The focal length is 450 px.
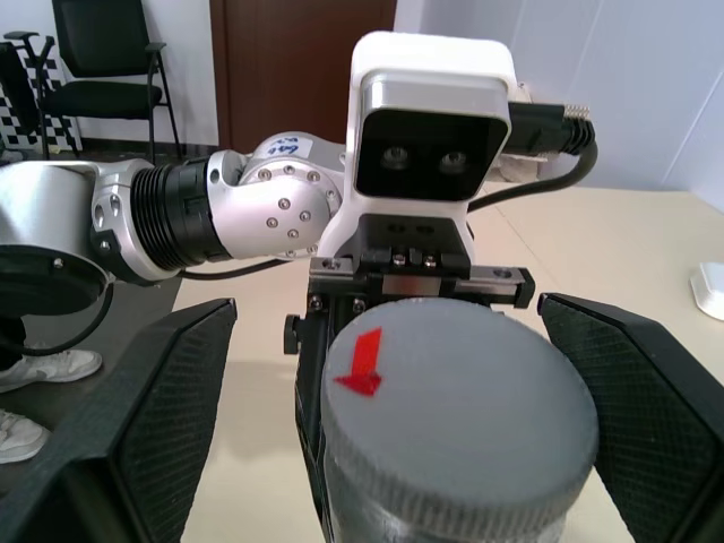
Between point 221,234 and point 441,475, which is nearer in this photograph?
point 441,475

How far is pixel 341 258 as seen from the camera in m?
0.15

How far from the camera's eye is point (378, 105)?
11.2cm

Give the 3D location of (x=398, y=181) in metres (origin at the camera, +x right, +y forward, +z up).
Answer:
(0.013, 0.139, 0.028)

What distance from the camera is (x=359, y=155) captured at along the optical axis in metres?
0.13

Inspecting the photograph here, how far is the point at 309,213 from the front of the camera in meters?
0.22

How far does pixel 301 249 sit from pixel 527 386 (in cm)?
16.7

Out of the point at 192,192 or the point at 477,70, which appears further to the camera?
the point at 192,192

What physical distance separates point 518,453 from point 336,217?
12.4 centimetres

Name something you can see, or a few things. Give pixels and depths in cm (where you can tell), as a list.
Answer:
- lid (458, 413): 7.3 cm
- dark wood door (300, 55)

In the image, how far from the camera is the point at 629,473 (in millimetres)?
71

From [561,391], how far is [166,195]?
0.21 metres

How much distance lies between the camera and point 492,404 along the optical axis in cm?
7.6

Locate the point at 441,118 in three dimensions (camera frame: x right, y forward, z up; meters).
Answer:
(0.022, 0.114, 0.039)

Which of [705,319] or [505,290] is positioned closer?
[505,290]

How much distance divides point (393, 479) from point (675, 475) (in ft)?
0.13

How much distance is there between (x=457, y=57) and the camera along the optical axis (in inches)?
4.78

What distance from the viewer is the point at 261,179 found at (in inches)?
8.57
